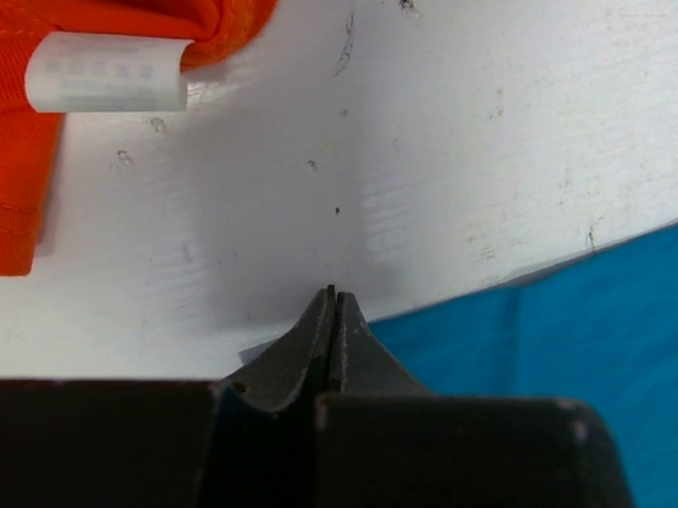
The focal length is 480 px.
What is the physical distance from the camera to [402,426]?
0.105 feet

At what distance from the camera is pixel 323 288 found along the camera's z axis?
0.151 metres

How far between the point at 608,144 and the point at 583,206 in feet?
0.068

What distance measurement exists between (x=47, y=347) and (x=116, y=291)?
30 mm

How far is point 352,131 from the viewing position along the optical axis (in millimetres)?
131

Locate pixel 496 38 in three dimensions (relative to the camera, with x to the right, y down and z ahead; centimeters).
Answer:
(4.2, -5.8, 12.5)

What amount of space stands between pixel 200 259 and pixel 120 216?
25mm

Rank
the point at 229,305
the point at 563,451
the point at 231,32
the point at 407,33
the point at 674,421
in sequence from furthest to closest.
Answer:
the point at 674,421 → the point at 229,305 → the point at 407,33 → the point at 231,32 → the point at 563,451

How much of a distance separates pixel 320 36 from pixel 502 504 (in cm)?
11.6

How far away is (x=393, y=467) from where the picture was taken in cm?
3.1

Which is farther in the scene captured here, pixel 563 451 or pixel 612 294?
pixel 612 294

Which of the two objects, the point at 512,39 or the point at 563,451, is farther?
the point at 512,39

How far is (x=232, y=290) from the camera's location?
0.486ft

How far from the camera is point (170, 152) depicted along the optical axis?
0.128 meters

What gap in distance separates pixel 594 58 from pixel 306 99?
8.2 cm

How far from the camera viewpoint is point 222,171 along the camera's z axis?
0.434 ft

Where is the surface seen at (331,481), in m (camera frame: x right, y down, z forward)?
(0.000, 0.014, 0.030)

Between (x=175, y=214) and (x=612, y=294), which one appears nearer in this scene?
(x=175, y=214)

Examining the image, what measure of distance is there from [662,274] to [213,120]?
158 millimetres

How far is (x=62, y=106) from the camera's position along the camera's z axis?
0.085 m

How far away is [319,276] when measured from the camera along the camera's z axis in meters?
0.150

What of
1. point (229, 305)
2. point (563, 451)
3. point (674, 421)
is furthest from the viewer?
point (674, 421)

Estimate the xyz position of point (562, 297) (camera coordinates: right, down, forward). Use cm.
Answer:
(7.8, 1.5, 16.3)
